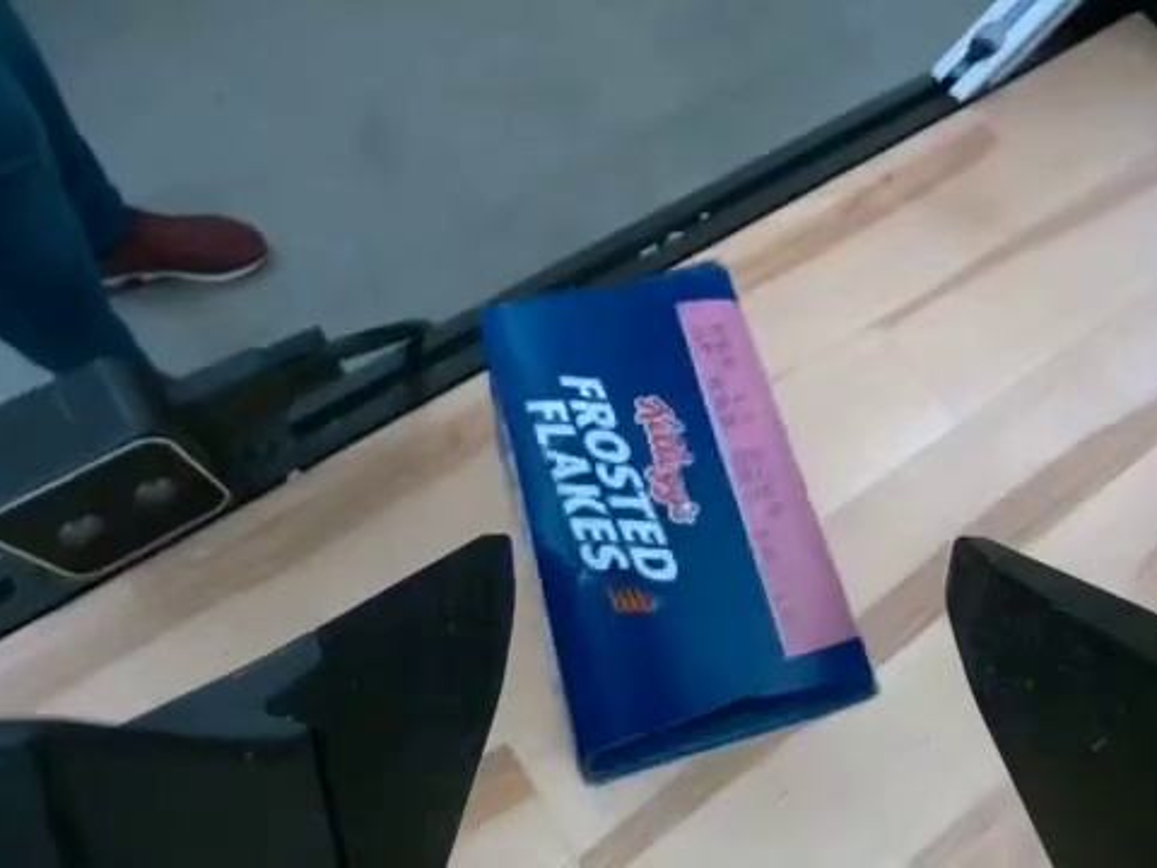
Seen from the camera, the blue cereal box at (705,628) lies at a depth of 3.9 inches.
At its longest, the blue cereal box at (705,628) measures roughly 2.5 inches.
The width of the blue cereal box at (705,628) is 1.5 inches.
